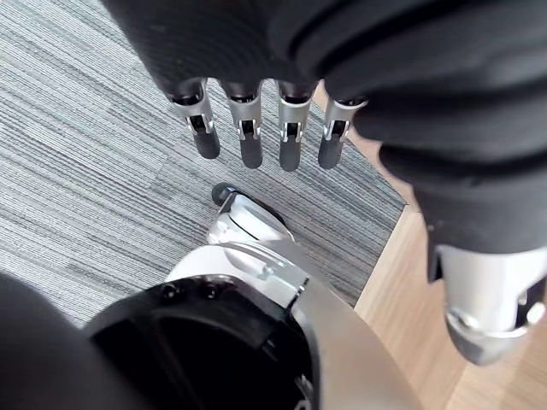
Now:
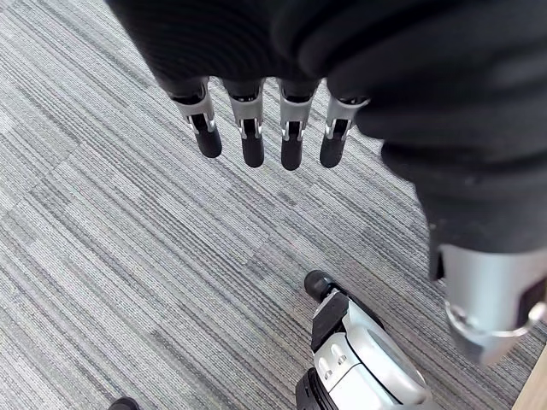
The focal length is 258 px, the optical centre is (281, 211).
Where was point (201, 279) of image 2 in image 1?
[104, 209]
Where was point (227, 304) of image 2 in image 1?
[140, 227]
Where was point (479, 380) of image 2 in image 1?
[356, 244]
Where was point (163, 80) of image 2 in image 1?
on the gripper
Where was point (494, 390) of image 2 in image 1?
[366, 249]
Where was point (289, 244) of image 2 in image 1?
[190, 162]
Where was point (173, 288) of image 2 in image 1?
[75, 222]
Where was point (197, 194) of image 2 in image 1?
[73, 119]
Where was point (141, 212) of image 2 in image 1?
[10, 148]
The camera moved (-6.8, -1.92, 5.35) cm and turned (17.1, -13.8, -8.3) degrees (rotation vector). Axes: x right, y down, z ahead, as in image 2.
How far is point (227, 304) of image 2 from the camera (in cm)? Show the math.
Match in image 1: (140, 227)
Lens distortion: small
Without the rotation = (140, 227) rotated by (-17.1, 13.8, 8.3) degrees = (202, 287)
Parallax in x = 202 − 227 = -25 px
Pixels from centre = 202 − 281 = -79 px
Depth = (focal length × move right − pixels from centre × move ahead) / parallax = (258 × (-6.8) − (-79) × 5.35) / (-25) = (-1754.4 − (-422.65)) / (-25) = -1331.75 / (-25) = 53.3 cm
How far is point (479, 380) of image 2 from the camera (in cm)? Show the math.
Match in image 1: (356, 244)
Lens distortion: small
Without the rotation = (356, 244) rotated by (-17.1, 13.8, 8.3) degrees = (429, 356)
Parallax in x = 429 − 479 = -50 px
Pixels from centre = 429 − 281 = 148 px
Depth = (focal length × move right − pixels from centre × move ahead) / parallax = (258 × (-6.8) − 148 × 5.35) / (-50) = (-1754.4 − 791.8) / (-50) = -2546.2 / (-50) = 50.9 cm
